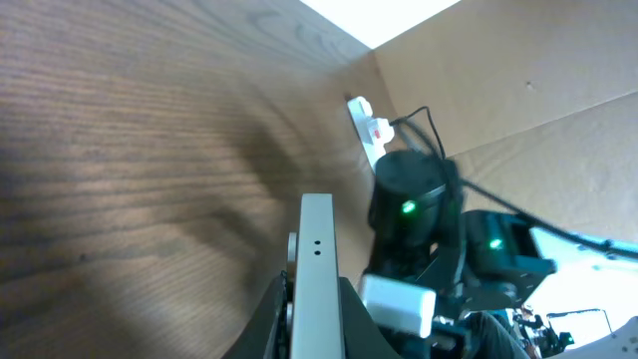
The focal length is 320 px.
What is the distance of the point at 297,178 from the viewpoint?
1.341 feet

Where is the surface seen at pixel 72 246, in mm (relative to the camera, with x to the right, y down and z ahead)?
(-139, 37, 178)

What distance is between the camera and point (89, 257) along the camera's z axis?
0.602 feet

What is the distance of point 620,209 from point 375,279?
38.81 inches

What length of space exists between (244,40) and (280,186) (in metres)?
0.195

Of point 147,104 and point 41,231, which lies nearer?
point 41,231

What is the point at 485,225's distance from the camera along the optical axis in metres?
0.288

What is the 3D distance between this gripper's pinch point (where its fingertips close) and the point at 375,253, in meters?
0.203

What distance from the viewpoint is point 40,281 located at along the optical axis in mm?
162

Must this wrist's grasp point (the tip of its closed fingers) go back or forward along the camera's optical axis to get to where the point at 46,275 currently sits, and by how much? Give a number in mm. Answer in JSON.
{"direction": "forward", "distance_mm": 70}

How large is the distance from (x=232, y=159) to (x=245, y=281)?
116 mm

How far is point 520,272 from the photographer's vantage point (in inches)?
9.94

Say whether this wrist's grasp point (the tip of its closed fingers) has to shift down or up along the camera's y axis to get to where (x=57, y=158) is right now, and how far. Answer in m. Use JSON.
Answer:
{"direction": "up", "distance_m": 0.046}

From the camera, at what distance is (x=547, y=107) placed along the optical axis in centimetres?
87.6

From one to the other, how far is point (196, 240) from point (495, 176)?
3.079ft

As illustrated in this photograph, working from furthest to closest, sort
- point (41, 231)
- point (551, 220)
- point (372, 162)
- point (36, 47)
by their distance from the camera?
point (551, 220) > point (372, 162) > point (36, 47) > point (41, 231)

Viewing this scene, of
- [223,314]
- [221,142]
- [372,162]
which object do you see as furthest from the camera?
[372,162]

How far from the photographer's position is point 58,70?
0.202 metres

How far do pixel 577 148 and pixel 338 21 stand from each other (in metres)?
0.714

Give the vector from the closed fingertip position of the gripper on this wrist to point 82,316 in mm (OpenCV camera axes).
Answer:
(-128, 40, 77)

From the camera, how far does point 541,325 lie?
1959mm

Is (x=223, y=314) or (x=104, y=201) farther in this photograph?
(x=223, y=314)

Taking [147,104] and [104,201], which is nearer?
[104,201]

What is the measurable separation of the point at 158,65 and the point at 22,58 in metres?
0.096

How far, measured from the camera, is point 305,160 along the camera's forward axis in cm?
44.2

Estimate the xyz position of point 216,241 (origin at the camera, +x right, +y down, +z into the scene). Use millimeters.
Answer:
(-86, 51, 267)

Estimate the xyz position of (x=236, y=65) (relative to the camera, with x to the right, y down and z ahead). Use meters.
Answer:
(-0.098, -0.133, 0.374)
